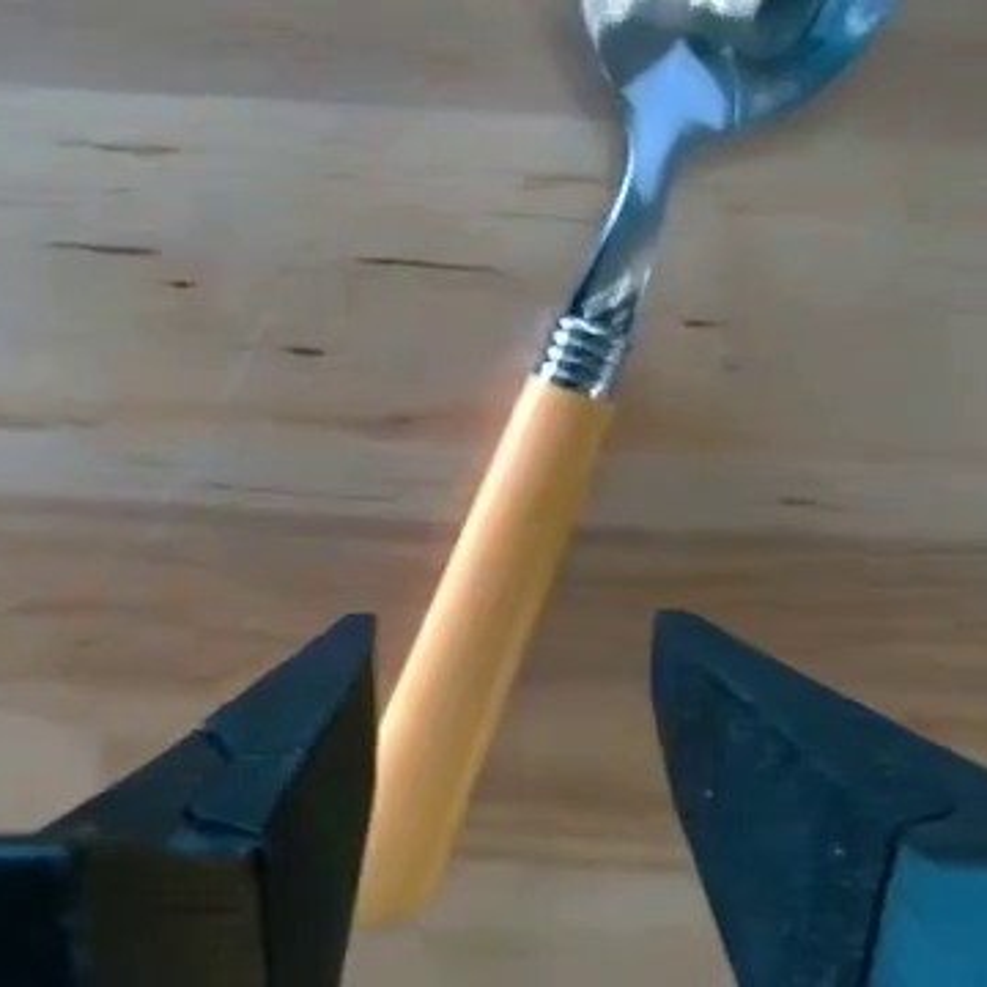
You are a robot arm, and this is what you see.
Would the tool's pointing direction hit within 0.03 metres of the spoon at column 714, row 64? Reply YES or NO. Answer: NO
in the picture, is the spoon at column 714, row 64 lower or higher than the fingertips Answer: higher
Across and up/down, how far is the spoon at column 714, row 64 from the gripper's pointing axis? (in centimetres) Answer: 2.6 right / 6.8 up
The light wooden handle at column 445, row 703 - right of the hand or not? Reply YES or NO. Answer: NO
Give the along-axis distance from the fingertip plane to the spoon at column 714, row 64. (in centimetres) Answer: 3.5
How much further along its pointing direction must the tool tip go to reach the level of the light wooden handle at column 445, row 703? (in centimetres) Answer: 1.7
